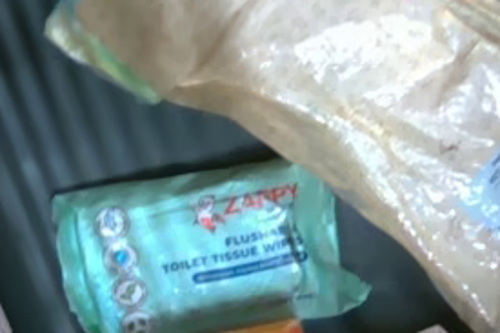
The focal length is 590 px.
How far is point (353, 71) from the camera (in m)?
0.236
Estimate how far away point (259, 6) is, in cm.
23.2
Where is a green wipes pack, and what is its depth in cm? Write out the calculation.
Pixel: (200, 253)
Edges: (65, 283), (335, 224)
Size in pixels = sqrt((335 - 65)**2 + (283 - 224)**2) = 276 px
Real size ~ 11.9 cm
Depth = focal length * real size / size in pixels = 590 * 11.9 / 276 = 25.4 cm
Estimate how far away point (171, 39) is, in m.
0.227
